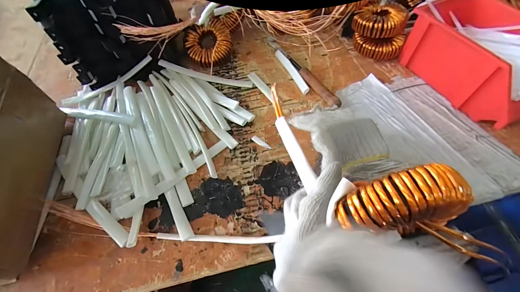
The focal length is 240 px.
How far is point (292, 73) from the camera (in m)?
0.522
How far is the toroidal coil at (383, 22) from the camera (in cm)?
52.0
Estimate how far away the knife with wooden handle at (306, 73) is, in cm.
52.9
